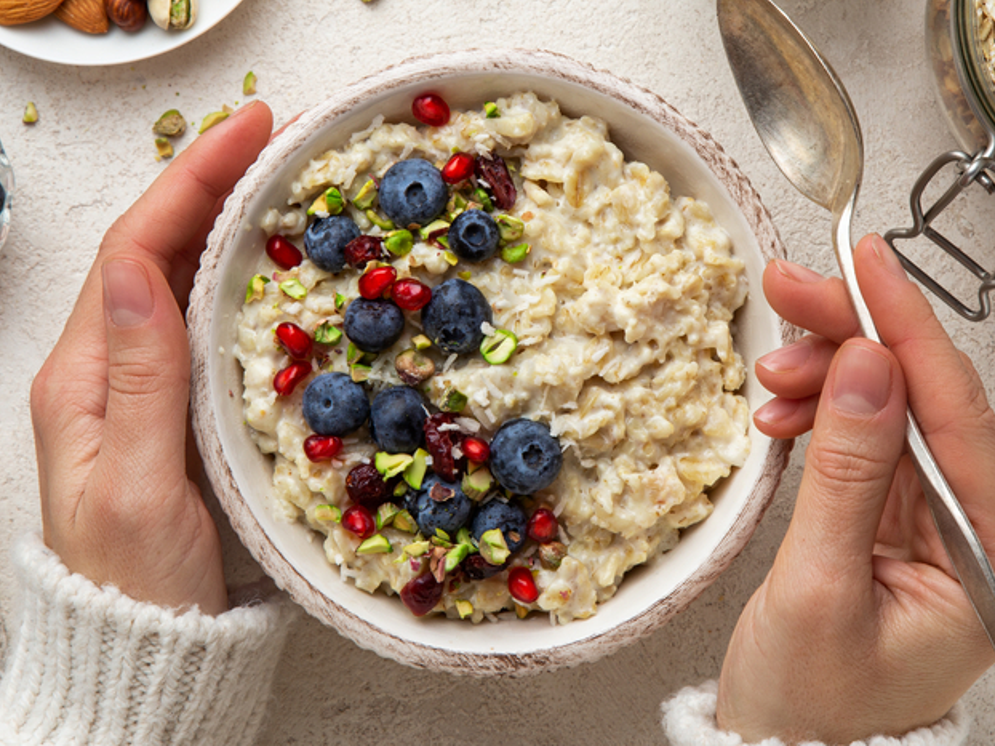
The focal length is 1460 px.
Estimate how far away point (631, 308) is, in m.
0.33
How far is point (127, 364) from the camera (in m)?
0.34
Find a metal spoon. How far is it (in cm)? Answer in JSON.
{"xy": [832, 183], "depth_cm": 36.5}
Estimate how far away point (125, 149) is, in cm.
41.0
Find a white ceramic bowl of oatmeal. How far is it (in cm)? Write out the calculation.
Position in the image: (266, 429)
Edge pixels: (386, 655), (549, 55)
Apparent size = sqrt((549 - 386)**2 + (655 - 55)**2) = 622 px
True size ~ 14.6 cm
Depth = focal length * true size / apparent size = 1460 * 14.6 / 622 = 34.3 cm
